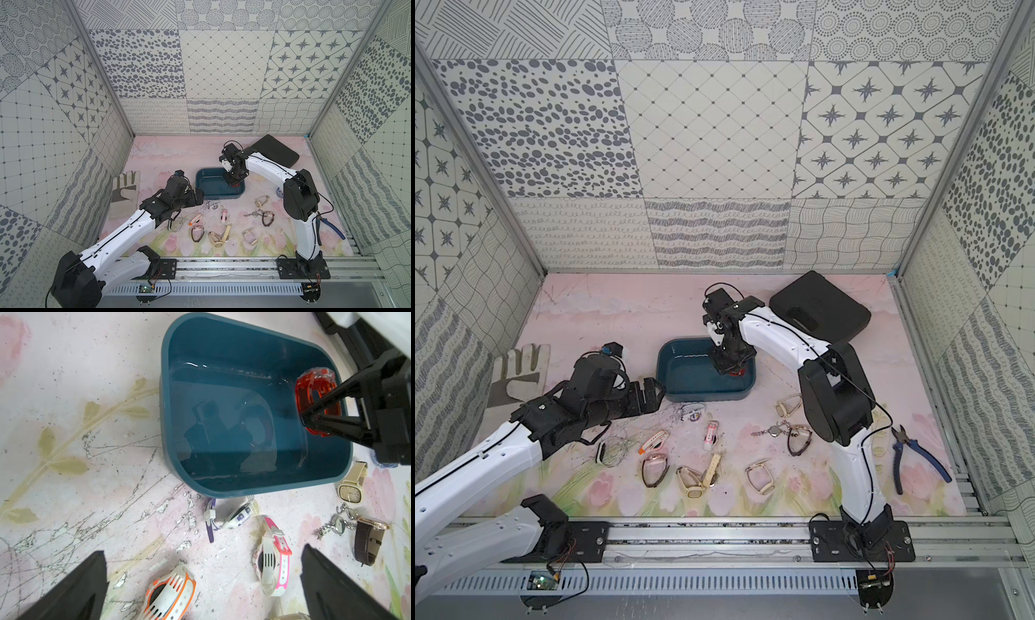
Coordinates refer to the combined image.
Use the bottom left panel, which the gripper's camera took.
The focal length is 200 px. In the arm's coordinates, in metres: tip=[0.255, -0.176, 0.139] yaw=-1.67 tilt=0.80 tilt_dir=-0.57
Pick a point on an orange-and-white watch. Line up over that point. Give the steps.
Orange-and-white watch: pixel (169, 593)
Going straight down, the gripper lands at: (151, 527)
Gap right in the image ≈ 0.014 m
Gap up in the image ≈ -0.051 m
Image right, in the arm's axes = (cos(yaw), sin(yaw)) = (cos(-1.67), sin(-1.67)) = (-0.099, -0.995)
Image up, in the arm's axes = (-sin(yaw), cos(yaw)) = (0.995, -0.099)
Move = gap right * image right + gap up * image up = 0.014 * (-0.099, -0.995) + (-0.051) * (0.995, -0.099) = (-0.052, -0.009) m
Goal = tip + move = (0.255, -0.176) + (-0.052, -0.009) = (0.203, -0.185) m
Distance to move = sqrt((-0.052)^2 + (-0.009)^2) = 0.053 m
Lined up before moving (within 0.02 m)? 0.053 >= 0.02, so no
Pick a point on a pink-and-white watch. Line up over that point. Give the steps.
Pink-and-white watch: pixel (272, 559)
Going straight down, the gripper lands at: (151, 527)
Gap right in the image ≈ 0.131 m
Gap up in the image ≈ -0.036 m
Image right, in the arm's axes = (cos(yaw), sin(yaw)) = (cos(-1.67), sin(-1.67)) = (-0.099, -0.995)
Image up, in the arm's axes = (-sin(yaw), cos(yaw)) = (0.995, -0.099)
Move = gap right * image right + gap up * image up = 0.131 * (-0.099, -0.995) + (-0.036) * (0.995, -0.099) = (-0.049, -0.127) m
Goal = tip + move = (0.255, -0.176) + (-0.049, -0.127) = (0.206, -0.303) m
Distance to move = sqrt((-0.049)^2 + (-0.127)^2) = 0.136 m
Lined up before moving (within 0.02 m)? 0.136 >= 0.02, so no
